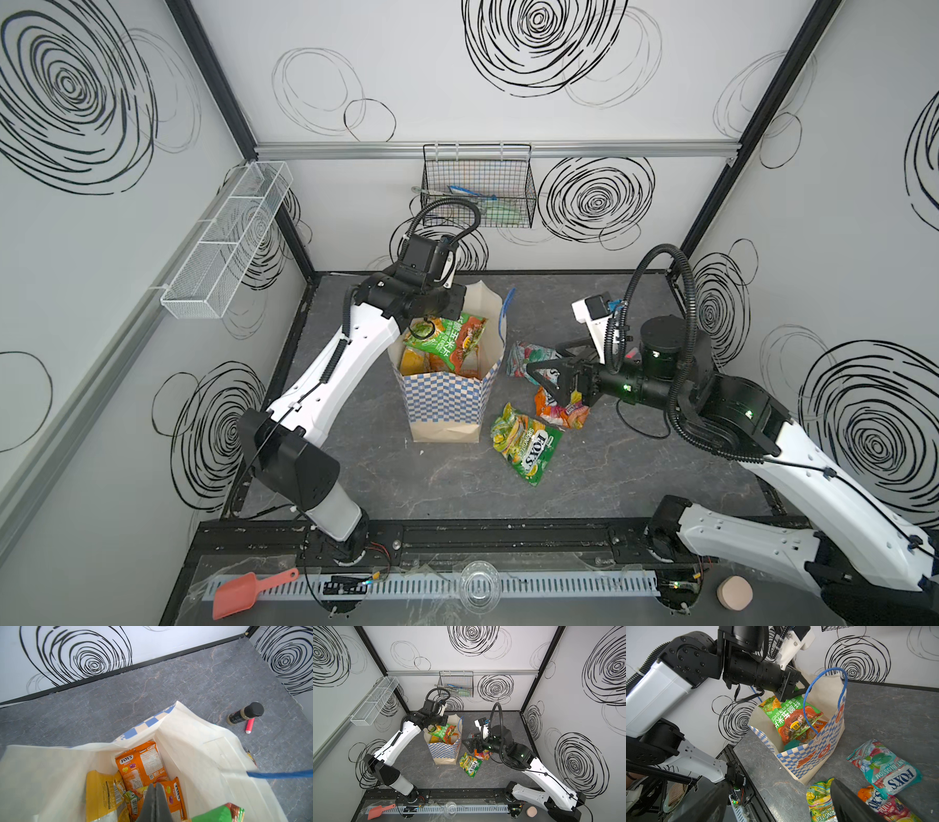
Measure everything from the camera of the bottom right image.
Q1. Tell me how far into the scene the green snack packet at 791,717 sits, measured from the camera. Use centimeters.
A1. 26.9 centimeters

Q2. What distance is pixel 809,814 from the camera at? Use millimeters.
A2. 365 millimeters

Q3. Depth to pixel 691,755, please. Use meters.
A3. 0.329 meters

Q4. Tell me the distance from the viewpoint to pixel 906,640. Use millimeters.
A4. 398 millimeters

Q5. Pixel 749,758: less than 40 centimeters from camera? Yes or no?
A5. No

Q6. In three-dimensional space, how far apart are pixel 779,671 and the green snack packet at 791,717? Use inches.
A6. 4.0 inches

